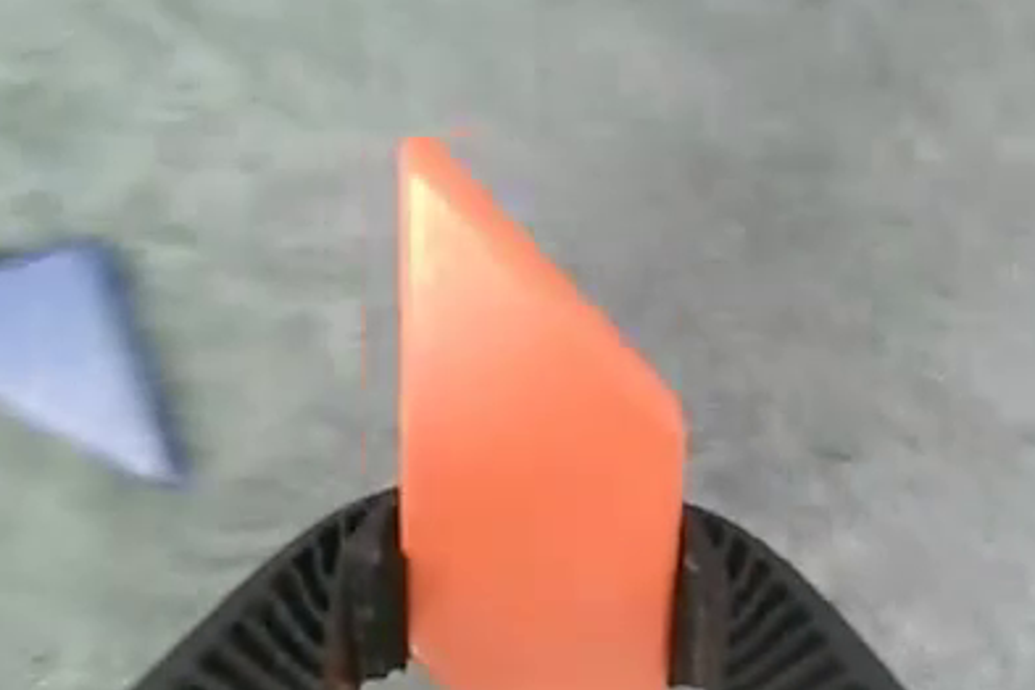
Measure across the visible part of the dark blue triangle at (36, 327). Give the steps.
Physical size ≈ 3.2 cm
Edge pixels: (0, 404), (79, 240)
Size in the image = √((79 - 0)² + (404 - 240)²) = 182 px
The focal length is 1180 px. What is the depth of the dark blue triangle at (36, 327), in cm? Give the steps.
Depth = focal length · physical size / size in the image = 1180 · 3.2 / 182 = 20.7 cm
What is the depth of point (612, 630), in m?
0.13
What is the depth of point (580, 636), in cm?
12.7
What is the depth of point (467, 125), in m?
0.23
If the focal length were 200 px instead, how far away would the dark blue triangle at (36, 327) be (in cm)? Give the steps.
Depth = focal length · physical size / size in the image = 200 · 3.2 / 182 = 3.5 cm
